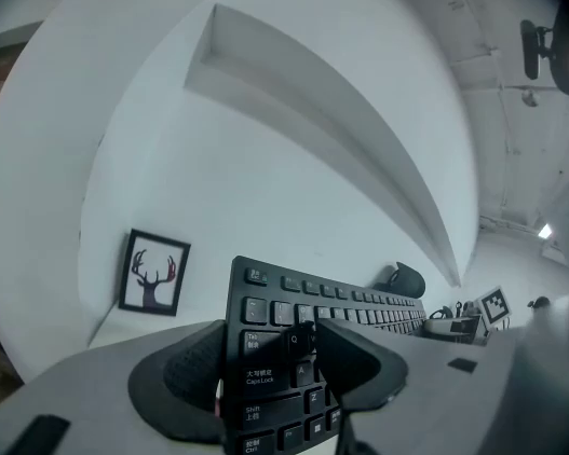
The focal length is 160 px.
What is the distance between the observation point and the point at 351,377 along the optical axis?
0.066 m

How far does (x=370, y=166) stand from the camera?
63.5 centimetres

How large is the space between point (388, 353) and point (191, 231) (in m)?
0.473

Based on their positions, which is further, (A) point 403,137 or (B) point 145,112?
(A) point 403,137

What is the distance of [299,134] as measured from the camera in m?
0.475

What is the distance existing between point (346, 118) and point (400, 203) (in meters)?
0.582

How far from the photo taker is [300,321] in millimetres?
107

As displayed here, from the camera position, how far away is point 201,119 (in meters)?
0.354

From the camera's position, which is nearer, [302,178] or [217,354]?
[217,354]

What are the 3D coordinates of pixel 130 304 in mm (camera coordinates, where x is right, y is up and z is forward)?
(-358, -175, 261)

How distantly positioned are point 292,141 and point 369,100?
24.9 cm

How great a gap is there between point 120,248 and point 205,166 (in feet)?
1.034

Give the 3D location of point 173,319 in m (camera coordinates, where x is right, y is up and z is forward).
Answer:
(-0.277, -0.230, 0.318)

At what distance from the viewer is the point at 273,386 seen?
0.257 feet

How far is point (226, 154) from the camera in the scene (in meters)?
0.405

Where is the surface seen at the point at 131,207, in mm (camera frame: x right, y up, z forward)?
(-405, 61, 331)

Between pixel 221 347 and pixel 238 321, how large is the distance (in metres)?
0.020

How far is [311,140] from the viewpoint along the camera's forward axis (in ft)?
1.627

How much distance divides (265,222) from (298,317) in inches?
15.93

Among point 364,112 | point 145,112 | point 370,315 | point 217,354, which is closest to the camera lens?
point 217,354

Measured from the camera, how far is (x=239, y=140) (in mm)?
409

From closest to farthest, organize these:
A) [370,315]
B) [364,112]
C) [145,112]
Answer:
[370,315] < [145,112] < [364,112]

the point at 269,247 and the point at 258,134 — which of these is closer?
the point at 258,134
